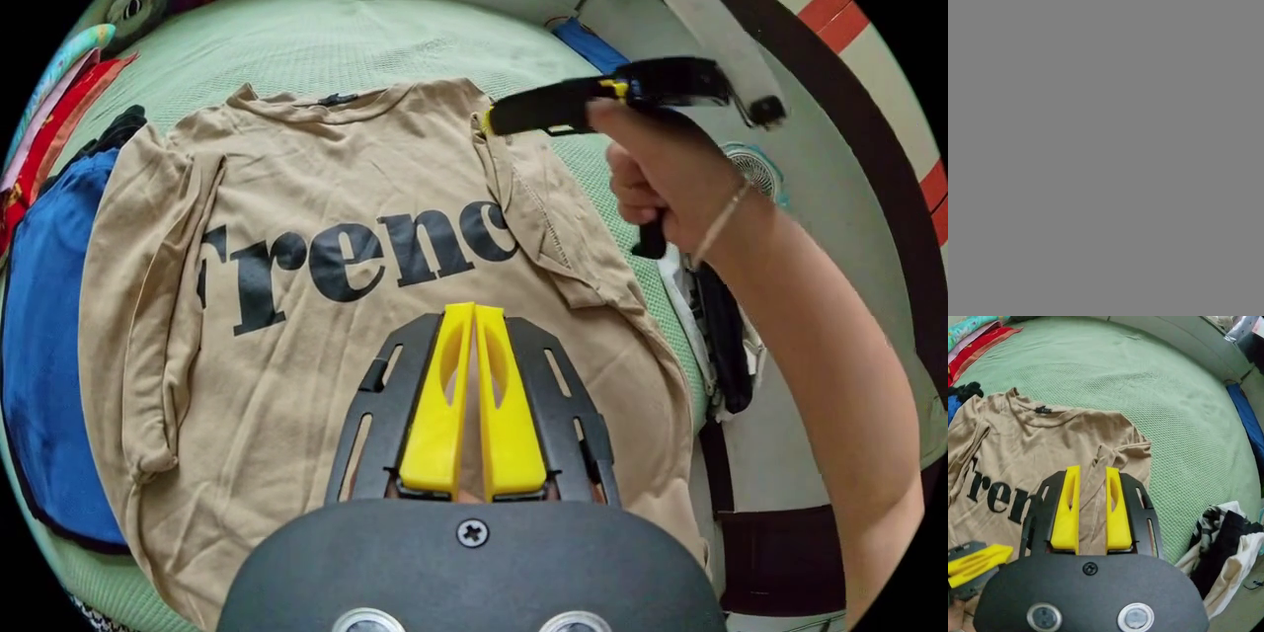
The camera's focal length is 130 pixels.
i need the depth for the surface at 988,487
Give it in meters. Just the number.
0.173
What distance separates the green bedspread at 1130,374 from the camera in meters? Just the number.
0.323
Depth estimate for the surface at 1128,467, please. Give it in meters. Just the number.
0.232
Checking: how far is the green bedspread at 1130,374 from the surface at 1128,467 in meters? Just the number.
0.314
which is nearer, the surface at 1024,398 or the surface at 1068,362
surface at 1024,398
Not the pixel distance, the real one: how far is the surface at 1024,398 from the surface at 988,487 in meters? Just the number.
0.205
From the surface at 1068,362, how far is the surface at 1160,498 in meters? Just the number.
0.448
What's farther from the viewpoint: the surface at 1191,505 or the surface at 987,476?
surface at 1191,505
